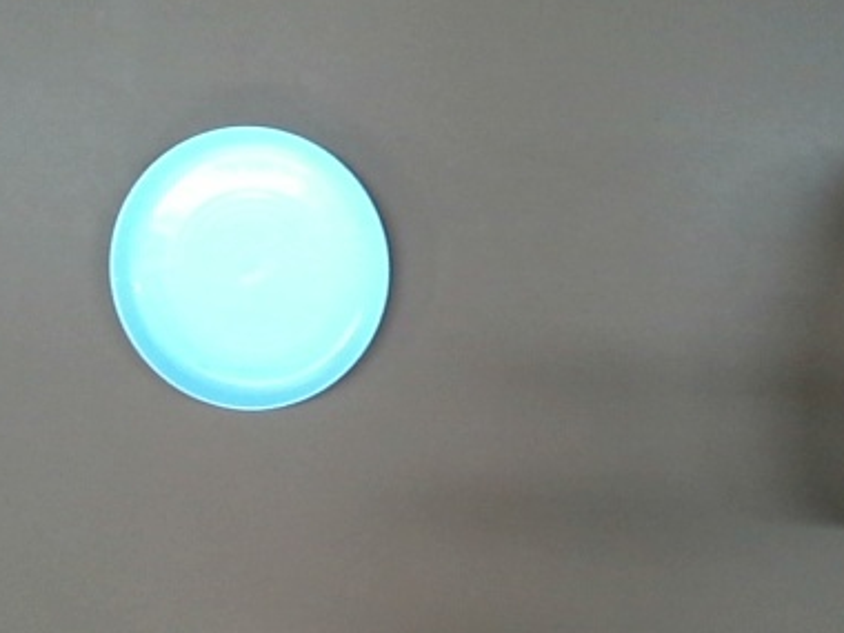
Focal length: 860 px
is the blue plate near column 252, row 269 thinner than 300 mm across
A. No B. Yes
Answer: B. Yes
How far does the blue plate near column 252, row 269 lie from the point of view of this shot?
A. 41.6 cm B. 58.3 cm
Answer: B. 58.3 cm
